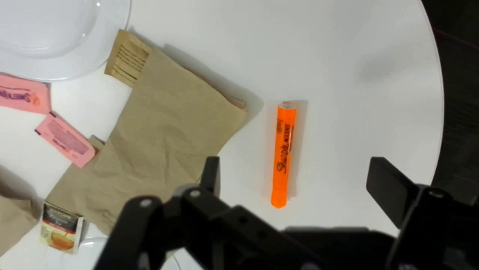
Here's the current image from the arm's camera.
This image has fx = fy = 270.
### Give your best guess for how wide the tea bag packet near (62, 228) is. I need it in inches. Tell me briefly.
The span of the tea bag packet near (62, 228) from edge to edge is 2.0 inches.

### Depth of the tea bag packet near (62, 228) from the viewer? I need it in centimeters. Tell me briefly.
The camera sees the tea bag packet near (62, 228) at a depth of 33.3 centimeters.

